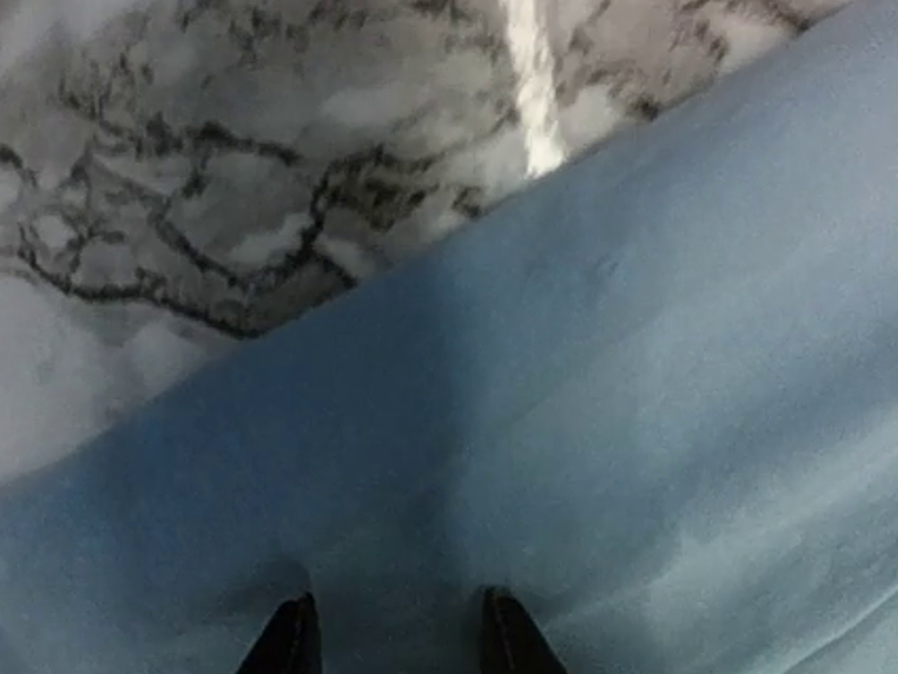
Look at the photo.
Q: Right or left: which way to slide the gripper toward the T-shirt at x=719, y=353?
A. right B. left
A: A.
Q: What advance is still needed to bring the fingertips level with the T-shirt at x=719, y=353?
A. 2.7 centimeters B. 1.2 centimeters
A: B.
